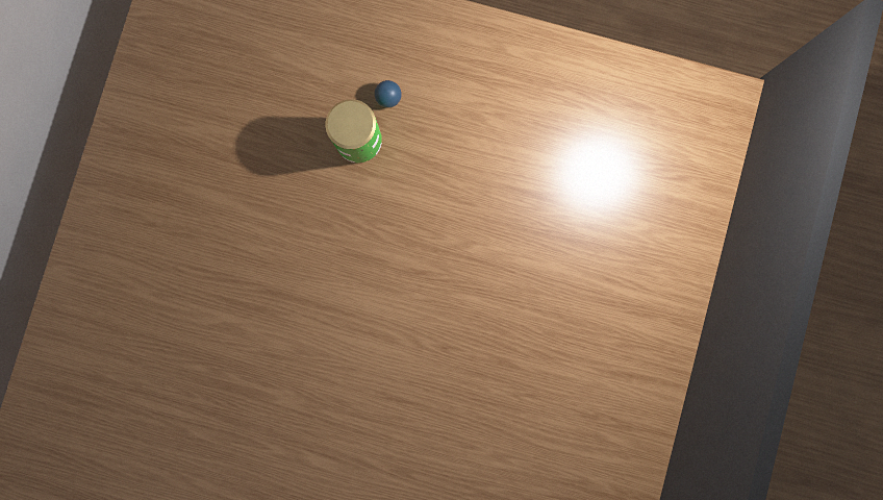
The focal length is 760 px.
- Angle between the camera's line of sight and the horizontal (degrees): 85
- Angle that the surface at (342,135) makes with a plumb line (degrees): 90
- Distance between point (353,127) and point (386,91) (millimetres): 109
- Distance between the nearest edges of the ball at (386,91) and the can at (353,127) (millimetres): 26
